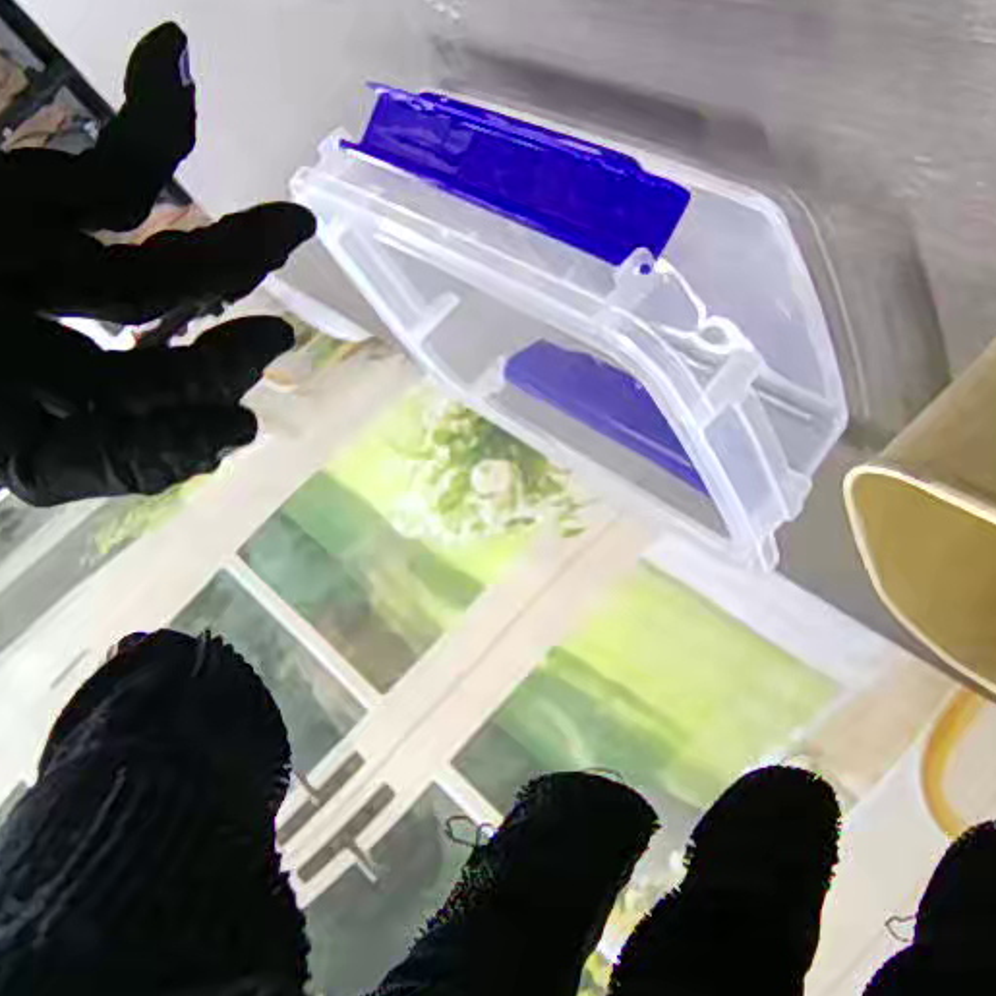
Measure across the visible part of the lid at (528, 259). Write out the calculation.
Physical span: about 21.0 cm
Opposite edges: (322, 149), (844, 428)
Apparent span = sqrt((844 - 322)^2 + (428 - 149)^2) = 592 px
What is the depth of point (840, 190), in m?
0.28
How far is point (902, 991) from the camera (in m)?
0.11
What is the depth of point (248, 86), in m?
0.57
